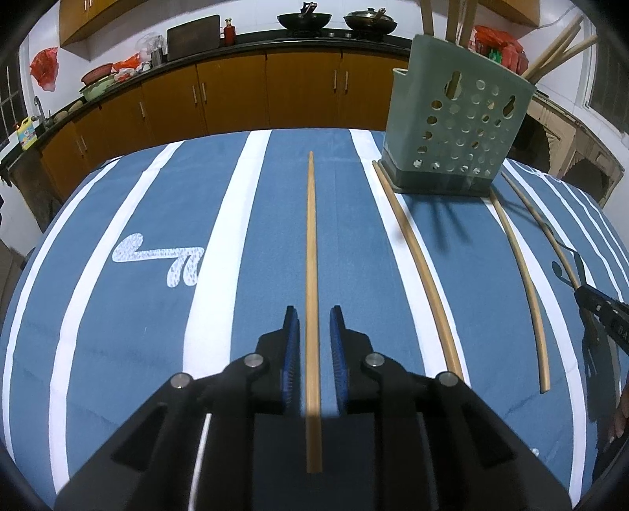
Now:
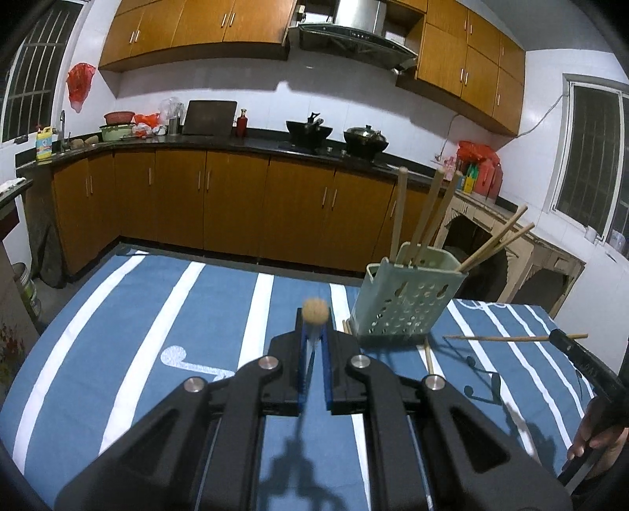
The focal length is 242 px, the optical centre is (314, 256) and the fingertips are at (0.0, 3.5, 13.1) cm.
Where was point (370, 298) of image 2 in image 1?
[409, 109]
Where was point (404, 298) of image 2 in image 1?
[459, 105]
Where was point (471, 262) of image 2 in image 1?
[536, 70]
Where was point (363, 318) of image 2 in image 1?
[401, 145]
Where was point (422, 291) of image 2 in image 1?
[482, 95]
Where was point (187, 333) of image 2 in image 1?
[149, 215]
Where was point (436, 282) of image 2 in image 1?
[500, 86]
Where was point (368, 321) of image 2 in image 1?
[411, 148]
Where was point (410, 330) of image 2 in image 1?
[472, 169]
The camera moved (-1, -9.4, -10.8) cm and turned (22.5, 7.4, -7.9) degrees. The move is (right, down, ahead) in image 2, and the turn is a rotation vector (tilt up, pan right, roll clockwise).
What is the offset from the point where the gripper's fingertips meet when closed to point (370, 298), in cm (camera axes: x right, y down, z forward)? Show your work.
Match in image 1: (409, 109)
Lens distortion: too large to triangulate
Depth by eye ≈ 29.8 cm
Right of the camera ≈ 7.2 cm
Down from the camera ≈ 5.3 cm
From the fingertips = (right, down, depth) − fingertips = (7.2, 5.3, 29.8) − (0.0, 3.5, 13.1) = (7.2, 1.8, 16.7) cm
Between the fingers? no
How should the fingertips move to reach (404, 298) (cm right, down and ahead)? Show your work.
Match in image 1: (459, 105)
Lens distortion: too large to triangulate
Depth by eye ≈ 29.0 cm
Right of the camera ≈ 11.5 cm
Down from the camera ≈ 5.4 cm
From the fingertips = (right, down, depth) − fingertips = (11.5, 5.4, 29.0) − (0.0, 3.5, 13.1) = (11.5, 1.9, 15.9) cm
Between the fingers? no
